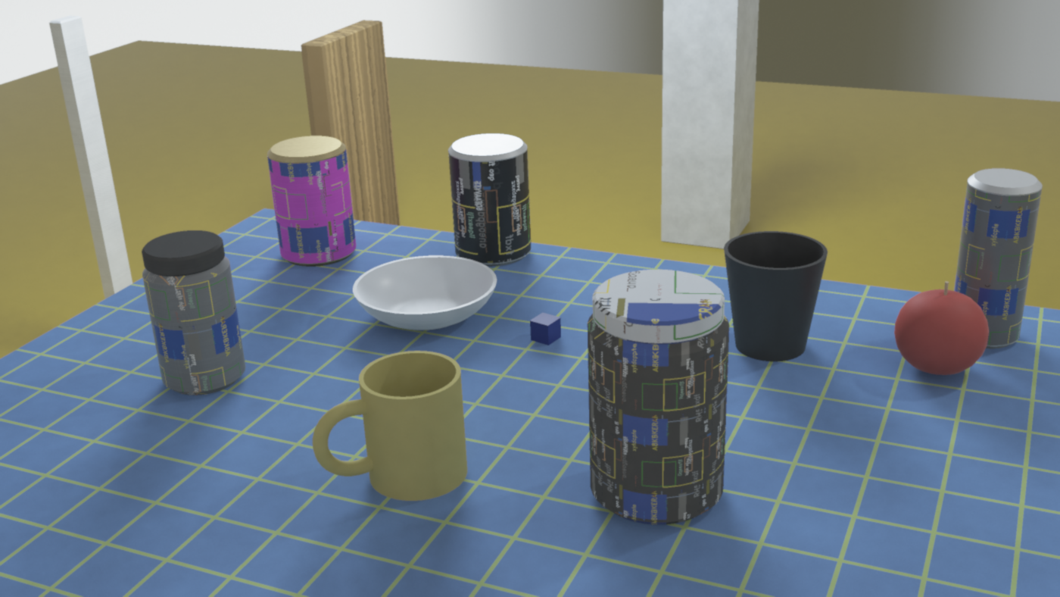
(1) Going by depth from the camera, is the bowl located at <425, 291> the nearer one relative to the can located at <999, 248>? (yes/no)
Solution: no
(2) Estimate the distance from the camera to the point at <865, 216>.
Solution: 372.6cm
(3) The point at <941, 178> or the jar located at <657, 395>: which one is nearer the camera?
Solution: the jar located at <657, 395>
